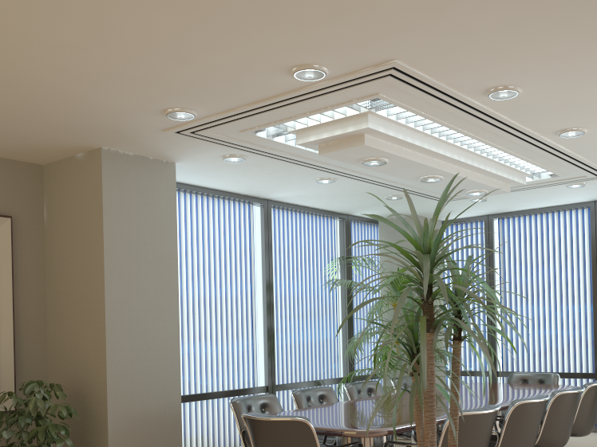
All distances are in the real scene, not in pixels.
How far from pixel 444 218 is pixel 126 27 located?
7.25m

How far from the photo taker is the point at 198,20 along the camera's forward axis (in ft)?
12.6

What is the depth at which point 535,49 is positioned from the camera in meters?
4.22

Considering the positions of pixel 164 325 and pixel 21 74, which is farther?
pixel 164 325

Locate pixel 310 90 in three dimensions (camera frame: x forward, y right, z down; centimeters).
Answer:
(484, 8, -87)

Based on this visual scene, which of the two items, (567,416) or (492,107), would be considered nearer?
(492,107)

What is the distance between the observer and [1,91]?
4846mm

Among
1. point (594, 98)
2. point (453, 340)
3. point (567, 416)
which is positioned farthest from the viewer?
point (567, 416)

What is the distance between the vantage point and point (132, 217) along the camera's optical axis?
6.36 m

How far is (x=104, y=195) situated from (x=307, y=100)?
2.14 metres

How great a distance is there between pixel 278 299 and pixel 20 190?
11.1ft

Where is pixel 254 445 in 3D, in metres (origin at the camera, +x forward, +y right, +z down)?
(4.91, -0.32, 1.59)

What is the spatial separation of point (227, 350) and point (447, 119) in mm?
3920

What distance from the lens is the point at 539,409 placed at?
5.33 m

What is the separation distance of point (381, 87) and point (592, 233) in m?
5.50

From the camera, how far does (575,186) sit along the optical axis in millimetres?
8072

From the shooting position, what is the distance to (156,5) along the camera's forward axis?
366 centimetres

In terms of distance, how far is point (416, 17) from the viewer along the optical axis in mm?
3813

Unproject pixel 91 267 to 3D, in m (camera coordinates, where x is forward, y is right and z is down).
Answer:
(6.20, -1.79, 0.39)

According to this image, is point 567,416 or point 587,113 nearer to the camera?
point 587,113

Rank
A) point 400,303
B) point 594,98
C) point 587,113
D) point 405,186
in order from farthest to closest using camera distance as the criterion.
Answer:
point 405,186
point 587,113
point 594,98
point 400,303

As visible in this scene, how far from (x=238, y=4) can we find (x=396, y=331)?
183 cm

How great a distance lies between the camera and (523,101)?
16.9 ft
